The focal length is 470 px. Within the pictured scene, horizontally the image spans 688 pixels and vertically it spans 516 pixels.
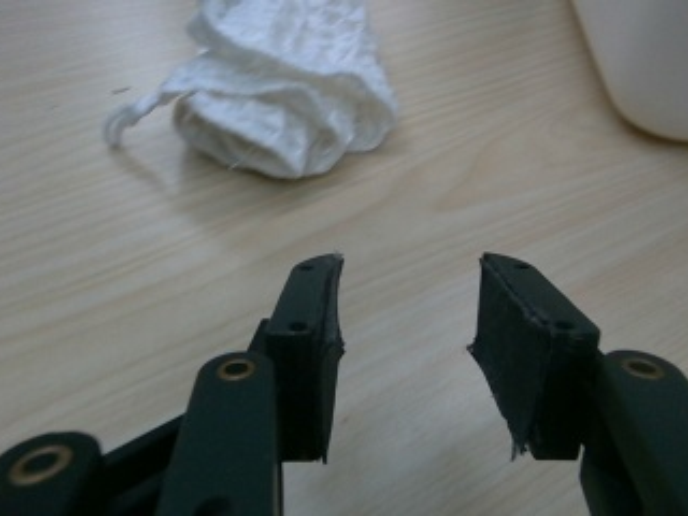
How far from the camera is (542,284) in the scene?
8.4 cm

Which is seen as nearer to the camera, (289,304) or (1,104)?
(289,304)

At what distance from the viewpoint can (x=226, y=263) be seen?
0.171m

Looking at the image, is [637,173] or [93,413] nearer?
[93,413]

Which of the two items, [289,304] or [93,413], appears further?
[93,413]

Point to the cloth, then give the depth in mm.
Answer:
[287,91], 178 mm

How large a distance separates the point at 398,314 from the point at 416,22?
0.214 metres

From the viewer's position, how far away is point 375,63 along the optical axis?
0.225 m

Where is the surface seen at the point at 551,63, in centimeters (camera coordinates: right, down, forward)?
(11.4, -10.7, 24.9)

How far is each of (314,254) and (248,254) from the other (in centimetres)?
2.4

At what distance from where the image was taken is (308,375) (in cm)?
7.4

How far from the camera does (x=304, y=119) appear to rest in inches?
7.25

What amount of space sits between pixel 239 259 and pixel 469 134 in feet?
0.390

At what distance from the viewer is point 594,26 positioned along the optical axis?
0.246 meters

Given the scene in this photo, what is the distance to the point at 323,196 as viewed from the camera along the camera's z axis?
0.191m

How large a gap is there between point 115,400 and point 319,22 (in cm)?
18.7

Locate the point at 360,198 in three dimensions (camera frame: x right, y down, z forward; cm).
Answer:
(0.7, -2.4, 18.9)

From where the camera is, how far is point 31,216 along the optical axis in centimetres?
19.2
